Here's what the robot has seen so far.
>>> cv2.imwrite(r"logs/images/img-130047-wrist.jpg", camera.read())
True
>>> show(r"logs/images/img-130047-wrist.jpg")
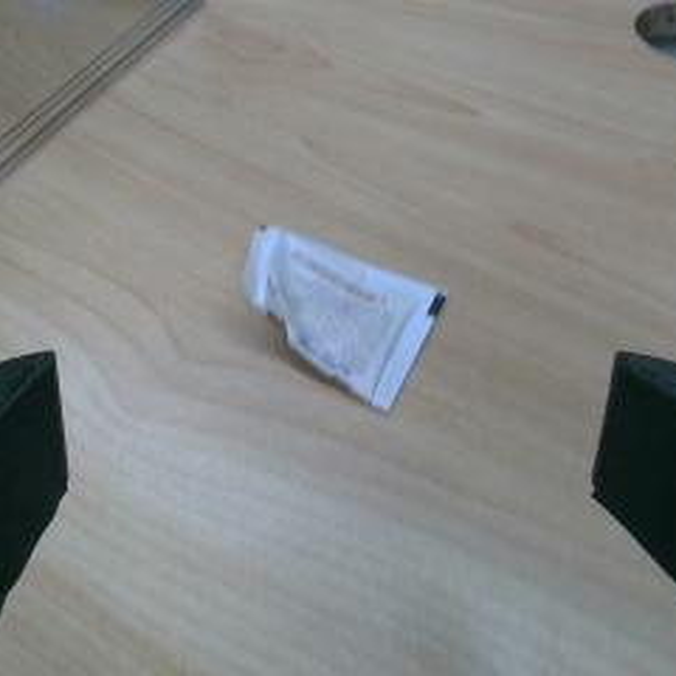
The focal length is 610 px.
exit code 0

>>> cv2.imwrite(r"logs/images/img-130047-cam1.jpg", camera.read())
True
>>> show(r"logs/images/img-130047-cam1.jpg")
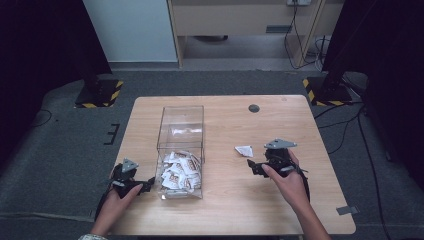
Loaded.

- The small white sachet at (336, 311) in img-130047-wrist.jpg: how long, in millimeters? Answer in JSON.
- {"value_mm": 61}
